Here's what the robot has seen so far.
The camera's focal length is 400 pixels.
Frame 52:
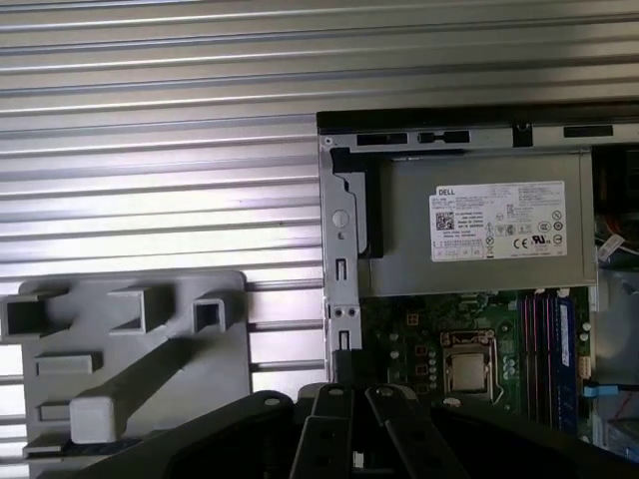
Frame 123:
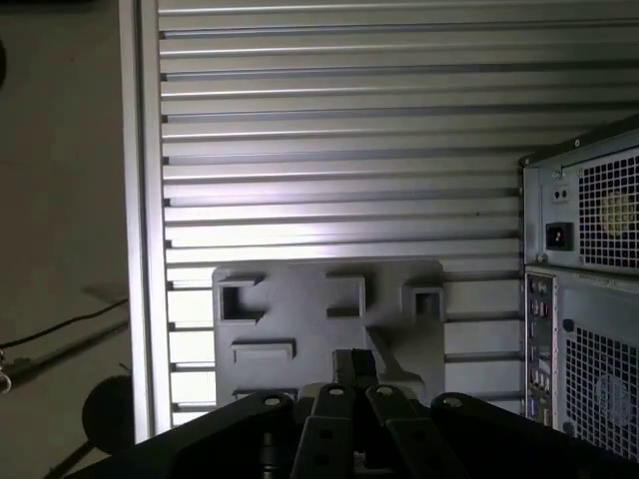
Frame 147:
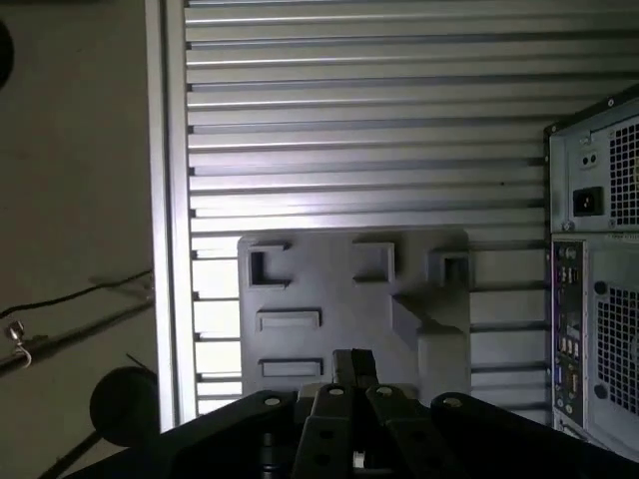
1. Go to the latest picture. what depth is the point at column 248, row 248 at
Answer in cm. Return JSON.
{"result_cm": 33.0}
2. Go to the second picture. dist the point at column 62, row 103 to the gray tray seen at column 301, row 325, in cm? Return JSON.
{"result_cm": 120.6}
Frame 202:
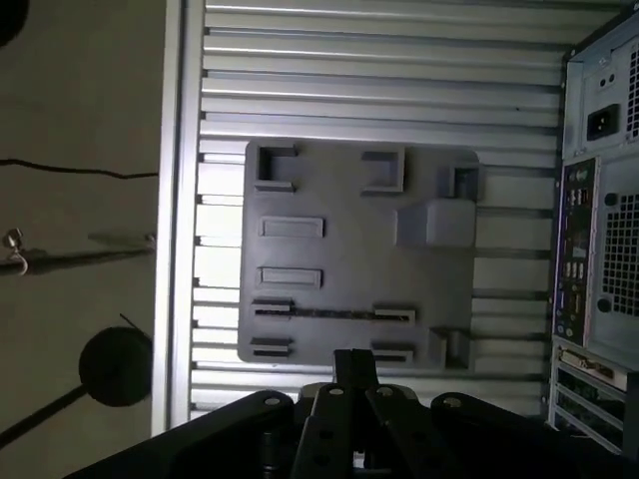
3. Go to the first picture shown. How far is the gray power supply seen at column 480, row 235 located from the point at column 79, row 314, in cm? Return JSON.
{"result_cm": 36.3}
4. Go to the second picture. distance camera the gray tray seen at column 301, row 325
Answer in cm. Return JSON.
{"result_cm": 37.0}
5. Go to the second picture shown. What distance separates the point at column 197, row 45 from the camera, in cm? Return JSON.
{"result_cm": 37.0}
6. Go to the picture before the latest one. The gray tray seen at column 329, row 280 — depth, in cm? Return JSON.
{"result_cm": 36.9}
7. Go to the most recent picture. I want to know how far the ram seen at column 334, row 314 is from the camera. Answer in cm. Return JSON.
{"result_cm": 36.4}
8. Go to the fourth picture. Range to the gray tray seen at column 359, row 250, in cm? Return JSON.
{"result_cm": 36.5}
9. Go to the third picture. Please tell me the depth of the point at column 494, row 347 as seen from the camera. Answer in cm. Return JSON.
{"result_cm": 37.7}
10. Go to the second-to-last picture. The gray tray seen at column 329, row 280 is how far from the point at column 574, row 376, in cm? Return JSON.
{"result_cm": 22.5}
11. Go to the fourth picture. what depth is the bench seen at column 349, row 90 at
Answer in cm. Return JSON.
{"result_cm": 37.0}
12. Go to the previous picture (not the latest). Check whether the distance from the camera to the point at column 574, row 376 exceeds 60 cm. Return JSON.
{"result": false}
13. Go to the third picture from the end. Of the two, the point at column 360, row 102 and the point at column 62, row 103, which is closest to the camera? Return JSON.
{"result": "point at column 360, row 102"}
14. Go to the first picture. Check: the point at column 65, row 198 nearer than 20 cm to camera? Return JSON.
{"result": false}
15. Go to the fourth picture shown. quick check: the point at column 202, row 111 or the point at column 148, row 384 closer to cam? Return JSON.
{"result": "point at column 202, row 111"}
